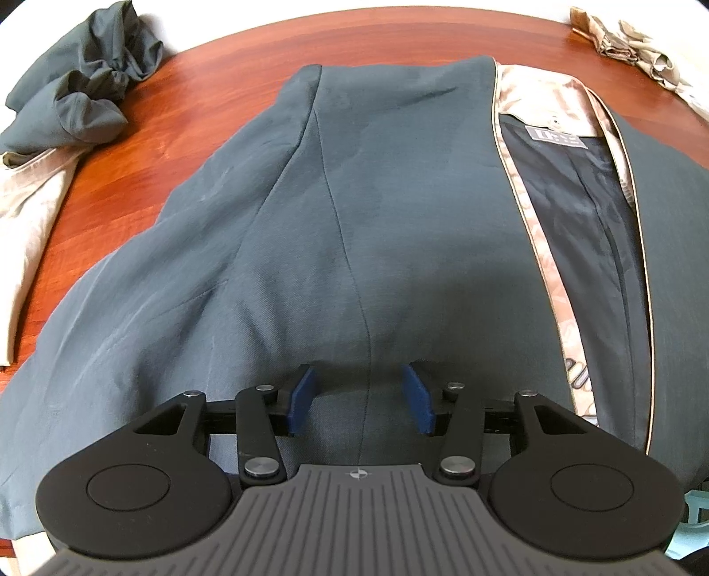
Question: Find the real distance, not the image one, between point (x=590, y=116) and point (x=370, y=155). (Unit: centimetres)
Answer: 21.9 cm

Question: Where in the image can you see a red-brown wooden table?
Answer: (x=177, y=111)

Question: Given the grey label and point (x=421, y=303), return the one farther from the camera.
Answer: the grey label

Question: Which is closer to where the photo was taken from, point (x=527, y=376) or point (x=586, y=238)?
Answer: point (x=527, y=376)

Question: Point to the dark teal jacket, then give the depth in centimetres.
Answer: (x=355, y=200), 20.9 cm

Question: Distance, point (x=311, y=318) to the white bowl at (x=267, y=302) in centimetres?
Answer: There isn't a white bowl in this view.

